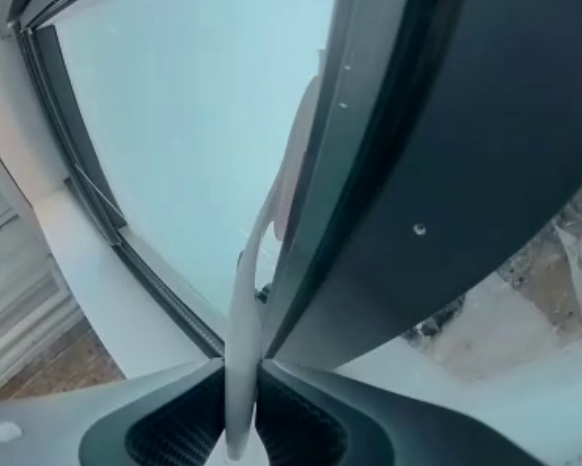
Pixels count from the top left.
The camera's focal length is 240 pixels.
Between the spot at pixel (76,65) and the spot at pixel (293,81), what's closest to the camera?
the spot at pixel (293,81)
Please identify which of the spot at pixel (165,208) and the spot at pixel (367,214) is nearest the camera.
the spot at pixel (367,214)
Depth of the spot at pixel (142,181) from the viewer? In centimetres, please.
46.1 cm
Estimate how far from the lens the spot at pixel (219,114) is. In centimetres, please.
21.4 cm
